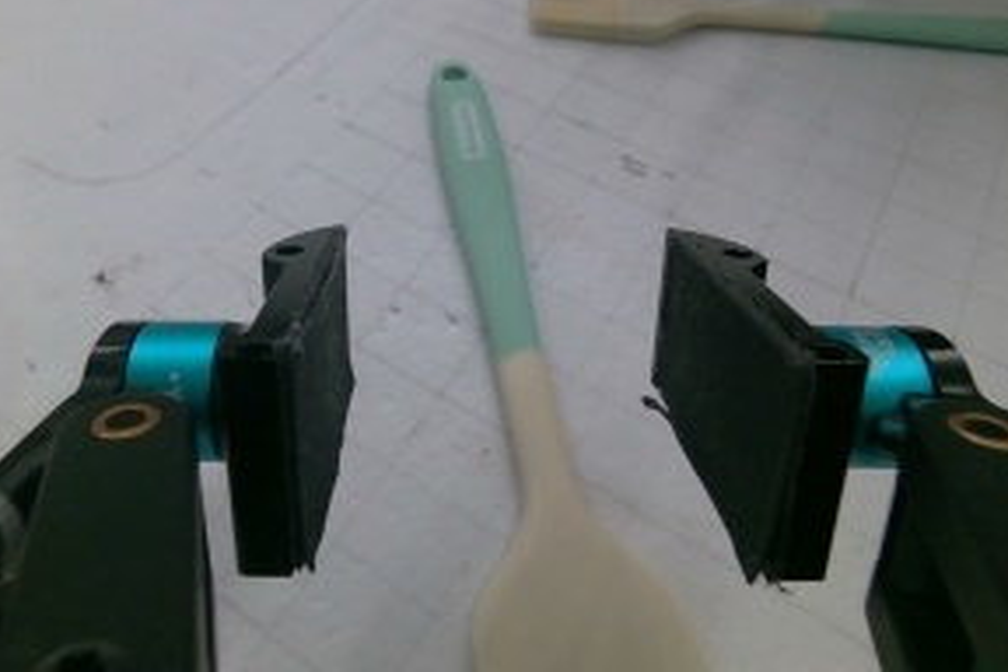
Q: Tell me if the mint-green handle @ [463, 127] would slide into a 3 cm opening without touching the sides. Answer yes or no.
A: yes
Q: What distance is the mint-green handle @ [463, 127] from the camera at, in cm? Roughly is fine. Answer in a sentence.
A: It's roughly 22 cm from the lens.
